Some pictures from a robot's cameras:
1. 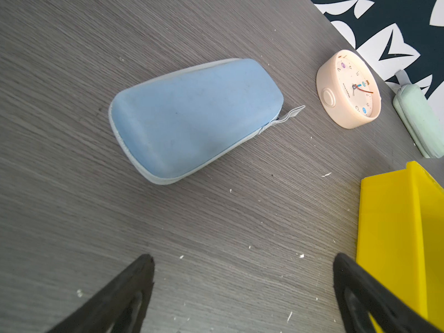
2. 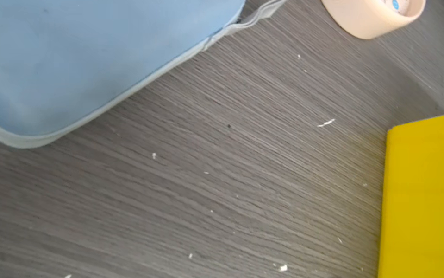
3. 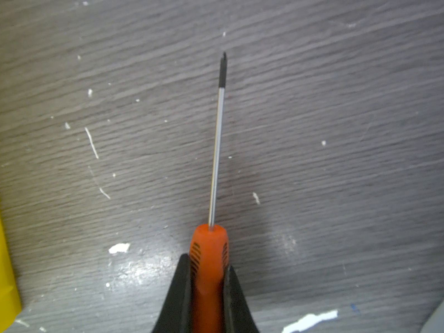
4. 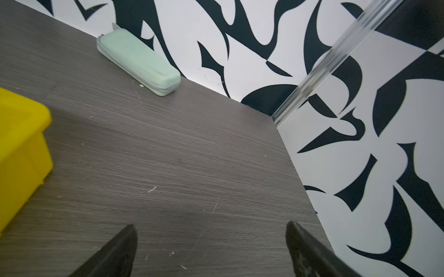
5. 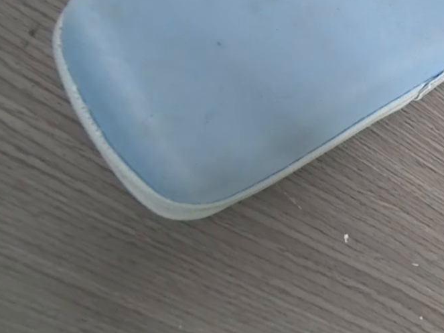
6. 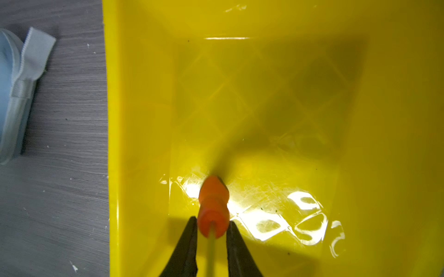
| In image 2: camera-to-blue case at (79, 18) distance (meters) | 0.121 |
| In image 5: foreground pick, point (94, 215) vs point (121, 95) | point (121, 95) |
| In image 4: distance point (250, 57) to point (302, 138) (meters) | 0.271 |
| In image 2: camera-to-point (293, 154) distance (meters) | 0.246 |
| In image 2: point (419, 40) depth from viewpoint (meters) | 0.413 |
